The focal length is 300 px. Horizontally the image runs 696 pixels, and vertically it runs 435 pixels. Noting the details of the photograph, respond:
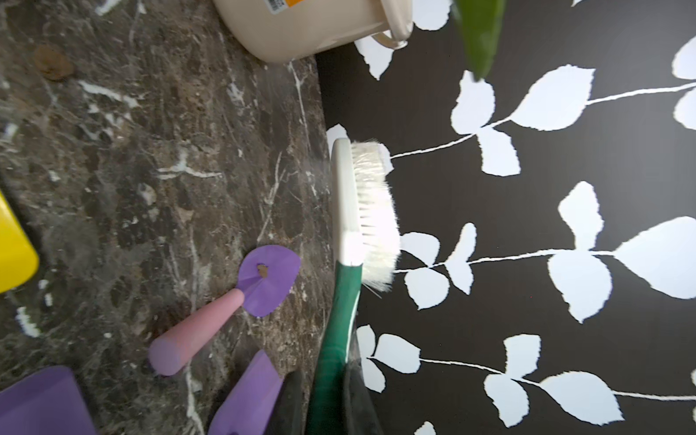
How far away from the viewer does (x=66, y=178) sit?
166 mm

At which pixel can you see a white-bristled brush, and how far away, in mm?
(366, 211), 133 mm

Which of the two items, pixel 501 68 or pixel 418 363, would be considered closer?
pixel 501 68

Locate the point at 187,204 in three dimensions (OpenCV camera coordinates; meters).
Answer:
(-0.143, -0.010, 0.248)

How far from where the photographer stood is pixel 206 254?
0.265 meters

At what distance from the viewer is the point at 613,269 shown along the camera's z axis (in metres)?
0.481

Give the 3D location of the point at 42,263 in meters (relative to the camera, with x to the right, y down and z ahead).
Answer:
(-0.176, 0.025, 0.152)

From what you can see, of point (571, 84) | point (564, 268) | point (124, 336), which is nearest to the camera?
point (124, 336)

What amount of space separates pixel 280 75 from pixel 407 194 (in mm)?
294

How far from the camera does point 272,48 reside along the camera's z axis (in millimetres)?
323

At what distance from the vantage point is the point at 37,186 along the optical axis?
6.02 inches

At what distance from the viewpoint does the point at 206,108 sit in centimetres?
27.8

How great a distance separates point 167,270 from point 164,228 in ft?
0.103

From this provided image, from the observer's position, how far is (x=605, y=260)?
0.483m

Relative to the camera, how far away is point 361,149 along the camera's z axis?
6.00 inches

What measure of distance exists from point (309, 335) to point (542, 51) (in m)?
0.515

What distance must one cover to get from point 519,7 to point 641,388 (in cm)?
55.8

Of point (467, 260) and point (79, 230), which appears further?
point (467, 260)
